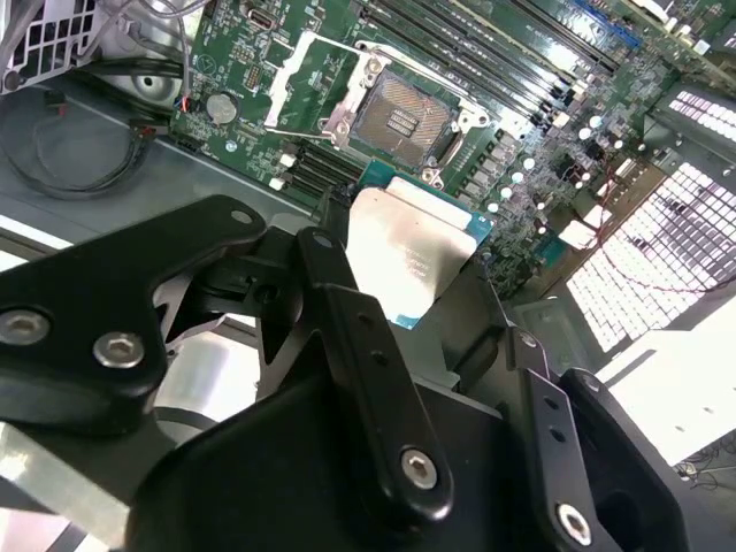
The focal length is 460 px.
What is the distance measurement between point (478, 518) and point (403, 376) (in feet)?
0.08

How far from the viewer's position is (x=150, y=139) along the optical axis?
0.31m

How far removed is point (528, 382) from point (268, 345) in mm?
61

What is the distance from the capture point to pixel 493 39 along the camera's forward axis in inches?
11.09

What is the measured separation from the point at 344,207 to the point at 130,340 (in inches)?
3.67

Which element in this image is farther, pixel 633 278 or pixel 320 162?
pixel 320 162

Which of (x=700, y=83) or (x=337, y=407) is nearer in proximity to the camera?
(x=337, y=407)

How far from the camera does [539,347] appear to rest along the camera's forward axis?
11.8 centimetres

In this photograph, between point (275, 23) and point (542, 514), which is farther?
point (275, 23)

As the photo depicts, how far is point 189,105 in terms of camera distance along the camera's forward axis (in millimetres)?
308

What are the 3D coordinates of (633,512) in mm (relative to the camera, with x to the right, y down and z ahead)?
(51, 46, 87)

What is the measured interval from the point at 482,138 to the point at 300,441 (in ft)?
0.96

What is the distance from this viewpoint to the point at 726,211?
0.824 feet

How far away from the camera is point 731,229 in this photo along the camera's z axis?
24.3 centimetres

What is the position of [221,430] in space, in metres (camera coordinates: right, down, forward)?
(-0.021, 0.022, 0.064)

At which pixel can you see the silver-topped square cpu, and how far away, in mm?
(406, 247), 163 mm

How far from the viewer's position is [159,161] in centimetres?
30.3

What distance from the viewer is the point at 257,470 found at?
61mm
